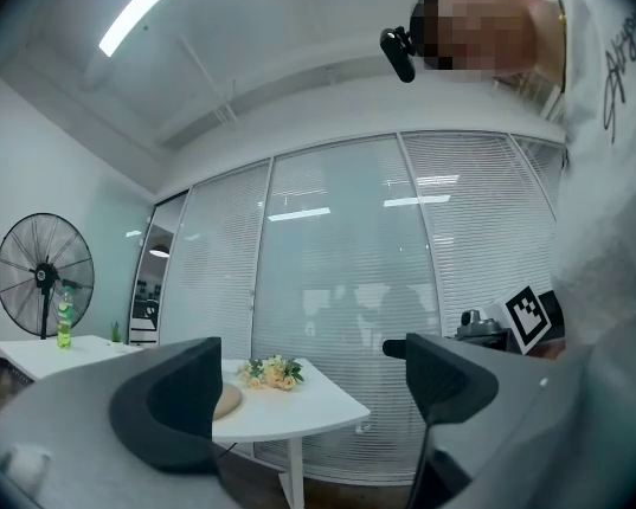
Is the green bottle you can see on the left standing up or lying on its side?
The bottle is standing upright.
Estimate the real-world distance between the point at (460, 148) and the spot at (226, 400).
1.927 metres
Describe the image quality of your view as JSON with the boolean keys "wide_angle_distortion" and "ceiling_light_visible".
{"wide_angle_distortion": true, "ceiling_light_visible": true}
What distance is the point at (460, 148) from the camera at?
1.029 metres
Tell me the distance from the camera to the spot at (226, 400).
0.372 metres
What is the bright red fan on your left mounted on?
The fan is black, not red; it's on a black pole.
